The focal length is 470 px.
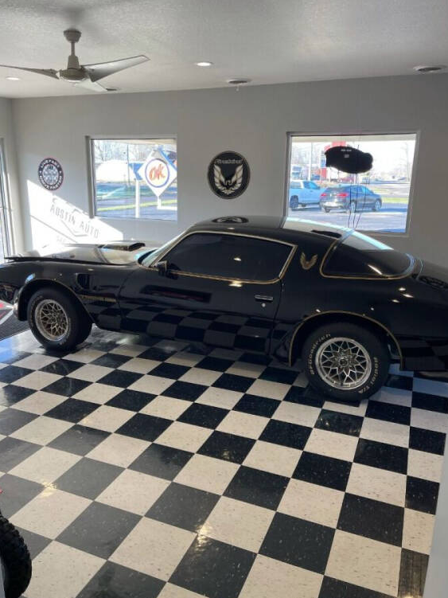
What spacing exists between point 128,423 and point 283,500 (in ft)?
3.81

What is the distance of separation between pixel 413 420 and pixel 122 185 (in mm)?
5602

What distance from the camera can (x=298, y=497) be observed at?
2.41 metres

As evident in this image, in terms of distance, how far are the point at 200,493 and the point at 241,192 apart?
4.64 m

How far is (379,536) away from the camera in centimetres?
216

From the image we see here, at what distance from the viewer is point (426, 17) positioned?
10.5ft

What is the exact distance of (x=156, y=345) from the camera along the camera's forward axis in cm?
441

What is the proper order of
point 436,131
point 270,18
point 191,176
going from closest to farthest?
point 270,18, point 436,131, point 191,176

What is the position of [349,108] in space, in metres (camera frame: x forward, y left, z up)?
(5.64, -1.50, 2.27)

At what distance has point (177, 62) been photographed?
4.67m

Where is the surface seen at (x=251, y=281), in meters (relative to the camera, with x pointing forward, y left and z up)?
(3.53, -0.21, 0.13)

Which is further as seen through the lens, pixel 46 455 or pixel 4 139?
pixel 4 139

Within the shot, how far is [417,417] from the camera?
10.6ft

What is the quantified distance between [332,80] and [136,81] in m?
2.36

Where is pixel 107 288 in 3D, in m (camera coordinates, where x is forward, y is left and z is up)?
(3.94, 0.98, 0.09)

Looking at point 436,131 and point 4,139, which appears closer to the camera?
point 436,131

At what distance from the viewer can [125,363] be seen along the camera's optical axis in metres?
4.01

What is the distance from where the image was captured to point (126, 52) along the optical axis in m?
4.35

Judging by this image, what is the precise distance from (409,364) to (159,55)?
11.4ft

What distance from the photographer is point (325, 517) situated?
2280 mm

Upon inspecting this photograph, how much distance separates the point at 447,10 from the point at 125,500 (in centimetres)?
354

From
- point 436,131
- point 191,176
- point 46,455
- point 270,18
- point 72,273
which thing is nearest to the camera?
point 46,455

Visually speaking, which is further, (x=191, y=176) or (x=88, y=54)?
(x=191, y=176)
